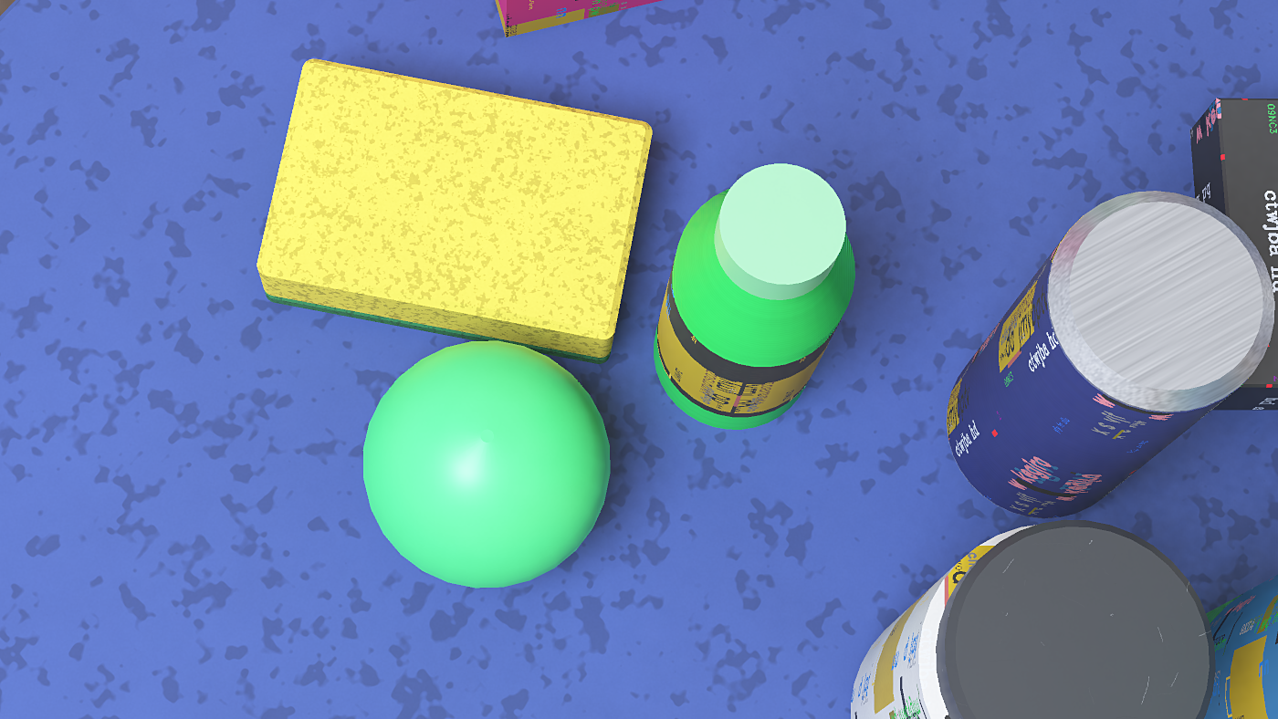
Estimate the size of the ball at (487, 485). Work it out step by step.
True size ≈ 6.3 cm
Edges: (487, 341), (487, 587)
Apparent size = 587 - 341 = 246 px
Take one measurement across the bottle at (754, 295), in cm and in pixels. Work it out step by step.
True size ≈ 4.4 cm
Edges: (675, 256), (833, 335)
Apparent size = √((833 - 675)² + (335 - 256)²) = 177 px
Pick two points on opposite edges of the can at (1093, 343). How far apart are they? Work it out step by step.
True size ≈ 5.0 cm
Edges: (1030, 281), (1182, 432)
Apparent size = √((1182 - 1030)² + (432 - 281)²) = 214 px
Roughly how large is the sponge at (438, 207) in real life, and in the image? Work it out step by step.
True size ≈ 9.8 cm
Edges: (276, 177), (630, 244)
Apparent size = √((630 - 276)² + (244 - 177)²) = 360 px
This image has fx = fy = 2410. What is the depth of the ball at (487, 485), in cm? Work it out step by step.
Depth = focal length · true size / apparent size = 2410 · 6.3 / 246 = 61.7 cm
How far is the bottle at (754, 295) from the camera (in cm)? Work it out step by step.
Depth = focal length · true size / apparent size = 2410 · 4.4 / 177 = 59.9 cm
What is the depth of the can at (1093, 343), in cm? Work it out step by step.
Depth = focal length · true size / apparent size = 2410 · 5.0 / 214 = 56.3 cm
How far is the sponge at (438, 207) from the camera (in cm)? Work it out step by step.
Depth = focal length · true size / apparent size = 2410 · 9.8 / 360 = 65.6 cm
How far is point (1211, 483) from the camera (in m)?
0.680
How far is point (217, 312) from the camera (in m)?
0.674
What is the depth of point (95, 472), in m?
0.661
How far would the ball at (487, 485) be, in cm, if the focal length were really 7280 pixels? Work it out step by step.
Depth = focal length · true size / apparent size = 7280 · 6.3 / 246 = 186.4 cm
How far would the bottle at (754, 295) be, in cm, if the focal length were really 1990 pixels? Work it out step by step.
Depth = focal length · true size / apparent size = 1990 · 4.4 / 177 = 49.5 cm
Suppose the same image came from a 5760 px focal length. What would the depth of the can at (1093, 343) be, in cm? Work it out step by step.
Depth = focal length · true size / apparent size = 5760 · 5.0 / 214 = 134.6 cm
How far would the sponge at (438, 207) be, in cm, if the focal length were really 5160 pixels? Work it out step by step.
Depth = focal length · true size / apparent size = 5160 · 9.8 / 360 = 140.5 cm
